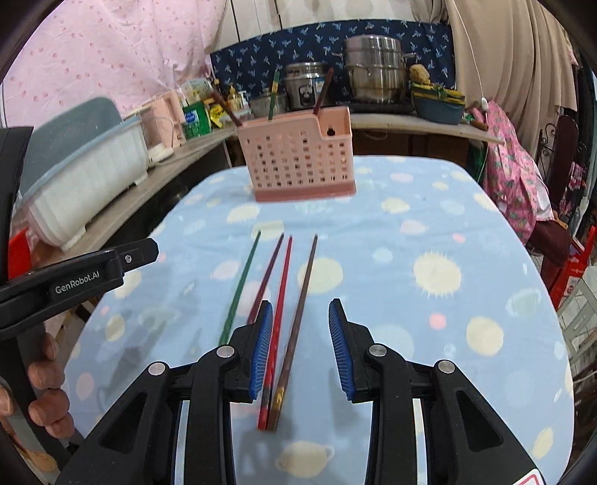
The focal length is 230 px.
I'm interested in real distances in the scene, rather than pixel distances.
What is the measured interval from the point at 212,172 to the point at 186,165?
297mm

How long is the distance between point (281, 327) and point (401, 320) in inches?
4.62

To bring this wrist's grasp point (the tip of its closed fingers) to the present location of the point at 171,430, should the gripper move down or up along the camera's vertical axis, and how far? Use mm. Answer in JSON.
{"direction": "down", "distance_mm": 21}

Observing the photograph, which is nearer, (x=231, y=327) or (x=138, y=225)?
(x=231, y=327)

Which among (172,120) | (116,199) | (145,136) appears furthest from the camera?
(172,120)

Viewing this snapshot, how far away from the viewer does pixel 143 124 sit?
1.898 feet

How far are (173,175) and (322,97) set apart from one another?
1.417 feet

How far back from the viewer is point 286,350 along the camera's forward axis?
0.20m

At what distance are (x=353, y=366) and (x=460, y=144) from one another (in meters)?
1.01

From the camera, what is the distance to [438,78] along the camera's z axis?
77.5 centimetres

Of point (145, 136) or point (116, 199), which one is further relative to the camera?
point (145, 136)

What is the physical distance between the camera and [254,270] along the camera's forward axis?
0.934ft

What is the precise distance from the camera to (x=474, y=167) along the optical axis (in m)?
0.76

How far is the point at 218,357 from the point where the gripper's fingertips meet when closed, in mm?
64

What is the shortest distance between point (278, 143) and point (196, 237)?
206mm

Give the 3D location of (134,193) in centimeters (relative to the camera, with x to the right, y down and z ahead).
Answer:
(-41.5, -14.3, 45.7)

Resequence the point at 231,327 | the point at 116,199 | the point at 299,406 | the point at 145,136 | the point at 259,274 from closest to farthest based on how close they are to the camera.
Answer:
the point at 299,406 → the point at 231,327 → the point at 259,274 → the point at 116,199 → the point at 145,136

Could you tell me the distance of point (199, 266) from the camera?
0.31 m

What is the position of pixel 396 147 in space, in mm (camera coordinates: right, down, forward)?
(385, -414, 803)

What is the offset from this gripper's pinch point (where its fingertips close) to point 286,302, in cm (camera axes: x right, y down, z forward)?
(-1.6, 1.9, 11.2)

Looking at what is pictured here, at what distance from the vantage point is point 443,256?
0.806 feet

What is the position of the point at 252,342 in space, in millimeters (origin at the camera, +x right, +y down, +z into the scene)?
(-19, 37, 86)

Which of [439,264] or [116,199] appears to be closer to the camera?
[439,264]

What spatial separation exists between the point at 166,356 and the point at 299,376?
14.9cm

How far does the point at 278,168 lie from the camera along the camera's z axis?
0.37 meters

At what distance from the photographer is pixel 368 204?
35.4cm

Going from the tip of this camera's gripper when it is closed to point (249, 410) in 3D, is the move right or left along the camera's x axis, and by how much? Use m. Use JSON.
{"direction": "left", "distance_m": 0.044}
